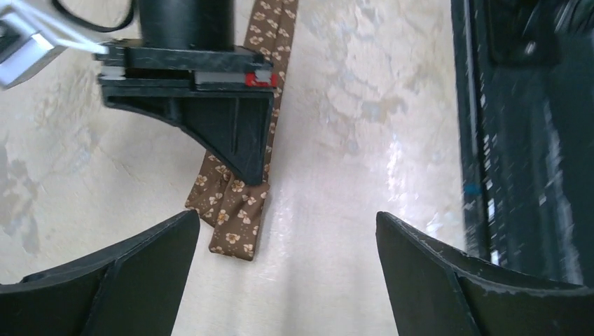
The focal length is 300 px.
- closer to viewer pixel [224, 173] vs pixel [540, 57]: pixel [224, 173]
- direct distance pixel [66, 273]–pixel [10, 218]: 0.27 meters
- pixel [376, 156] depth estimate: 0.29 meters
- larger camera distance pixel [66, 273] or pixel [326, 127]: pixel [326, 127]
